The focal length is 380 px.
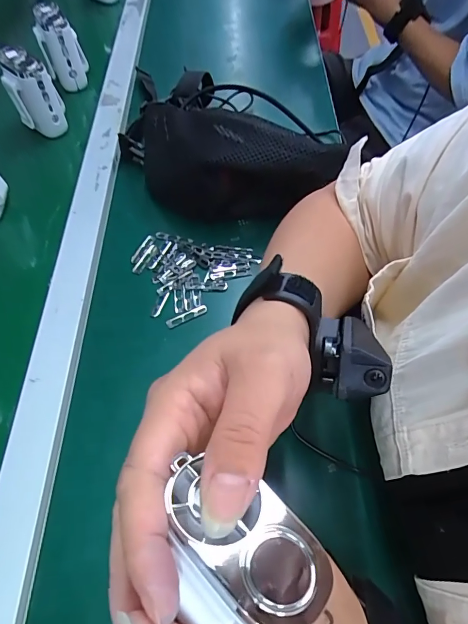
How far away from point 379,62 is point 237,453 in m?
0.918

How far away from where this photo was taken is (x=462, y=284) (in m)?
0.215

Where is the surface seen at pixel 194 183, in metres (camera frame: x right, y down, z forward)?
(-0.040, -0.125, 0.416)

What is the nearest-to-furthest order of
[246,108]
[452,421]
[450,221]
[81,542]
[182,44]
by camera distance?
[452,421], [450,221], [81,542], [246,108], [182,44]

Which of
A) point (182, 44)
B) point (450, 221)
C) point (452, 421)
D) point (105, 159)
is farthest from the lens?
point (182, 44)

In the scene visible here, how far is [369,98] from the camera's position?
82.9cm

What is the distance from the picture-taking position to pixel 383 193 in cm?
29.9

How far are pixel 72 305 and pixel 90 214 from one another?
0.136 meters

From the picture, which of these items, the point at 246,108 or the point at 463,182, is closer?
the point at 463,182

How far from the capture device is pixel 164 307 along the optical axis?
0.400m

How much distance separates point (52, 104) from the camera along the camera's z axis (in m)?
0.557

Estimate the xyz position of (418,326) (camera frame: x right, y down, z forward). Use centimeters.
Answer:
(11.3, 1.1, 23.4)

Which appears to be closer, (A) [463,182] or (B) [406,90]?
(A) [463,182]

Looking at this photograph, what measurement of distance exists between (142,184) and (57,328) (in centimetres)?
22.0

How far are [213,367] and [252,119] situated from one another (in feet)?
1.341

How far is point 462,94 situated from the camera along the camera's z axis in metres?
0.637

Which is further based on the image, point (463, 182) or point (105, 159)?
point (105, 159)

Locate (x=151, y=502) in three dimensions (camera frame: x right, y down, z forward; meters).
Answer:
(-0.027, 0.064, 0.120)

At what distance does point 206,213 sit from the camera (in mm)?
454

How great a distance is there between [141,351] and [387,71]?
29.82 inches

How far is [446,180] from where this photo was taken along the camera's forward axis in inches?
9.53

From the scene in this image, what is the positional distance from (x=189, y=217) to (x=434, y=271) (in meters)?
0.297

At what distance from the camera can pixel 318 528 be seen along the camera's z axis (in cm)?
26.5
